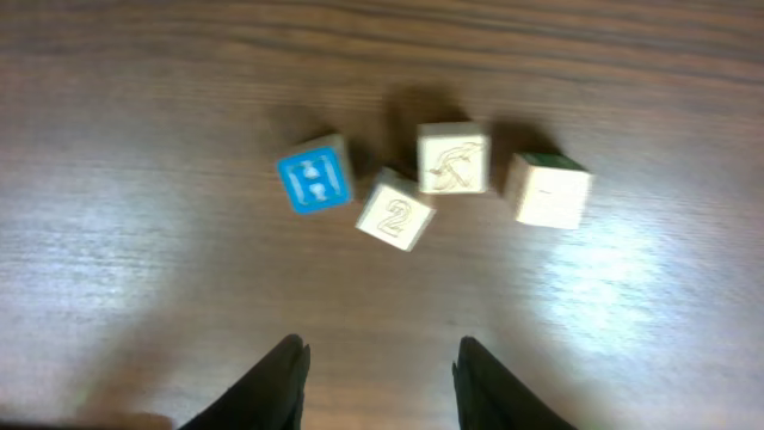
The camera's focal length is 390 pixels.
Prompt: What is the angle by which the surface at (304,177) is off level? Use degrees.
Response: 8 deg

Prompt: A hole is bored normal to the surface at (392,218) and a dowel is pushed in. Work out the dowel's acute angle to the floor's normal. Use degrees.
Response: 3 deg

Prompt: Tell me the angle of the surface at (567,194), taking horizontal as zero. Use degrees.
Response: 1 deg

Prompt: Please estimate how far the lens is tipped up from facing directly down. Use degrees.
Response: 24 deg

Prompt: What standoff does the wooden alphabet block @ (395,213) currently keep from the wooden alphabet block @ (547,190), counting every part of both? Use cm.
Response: 4 cm

